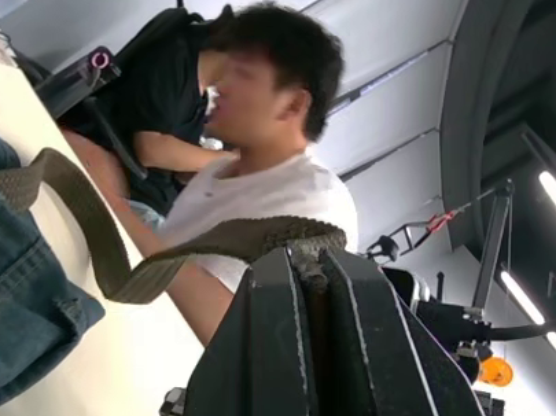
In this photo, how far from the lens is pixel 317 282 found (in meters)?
0.085

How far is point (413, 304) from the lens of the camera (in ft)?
0.767

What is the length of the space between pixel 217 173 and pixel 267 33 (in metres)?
0.245

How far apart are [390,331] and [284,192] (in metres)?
0.799

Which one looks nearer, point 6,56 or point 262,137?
point 6,56

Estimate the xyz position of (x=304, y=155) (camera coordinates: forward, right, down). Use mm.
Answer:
(924, 42, -89)

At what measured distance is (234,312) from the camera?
2.96 inches

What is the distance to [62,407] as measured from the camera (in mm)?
328

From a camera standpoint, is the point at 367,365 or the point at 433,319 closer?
the point at 367,365

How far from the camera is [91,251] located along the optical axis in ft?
1.603

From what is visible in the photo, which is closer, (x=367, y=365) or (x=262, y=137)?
(x=367, y=365)

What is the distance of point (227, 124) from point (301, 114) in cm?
12.6

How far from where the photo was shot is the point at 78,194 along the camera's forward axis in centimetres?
50.7

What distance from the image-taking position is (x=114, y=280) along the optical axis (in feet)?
1.537

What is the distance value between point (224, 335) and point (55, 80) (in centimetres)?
106.8

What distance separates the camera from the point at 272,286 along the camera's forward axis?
7.7 centimetres

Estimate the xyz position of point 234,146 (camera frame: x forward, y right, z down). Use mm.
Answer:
(941, -77, -107)
